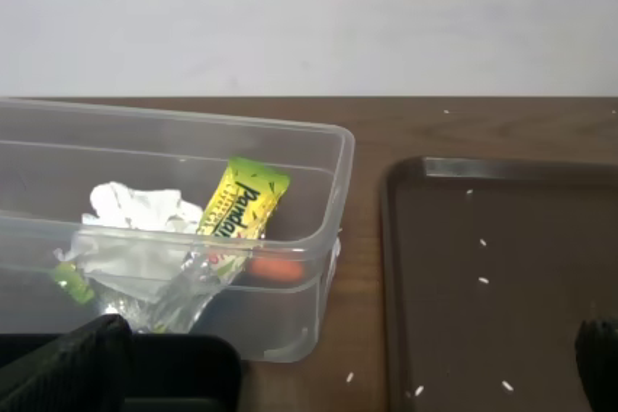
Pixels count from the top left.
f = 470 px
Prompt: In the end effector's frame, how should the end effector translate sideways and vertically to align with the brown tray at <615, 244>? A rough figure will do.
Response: Move 8 inches to the right and 6 inches down.

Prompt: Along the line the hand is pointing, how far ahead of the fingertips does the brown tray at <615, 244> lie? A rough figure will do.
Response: Still 10 inches.

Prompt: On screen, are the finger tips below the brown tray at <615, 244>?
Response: Yes.

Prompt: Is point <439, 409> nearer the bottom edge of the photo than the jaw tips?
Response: Yes.

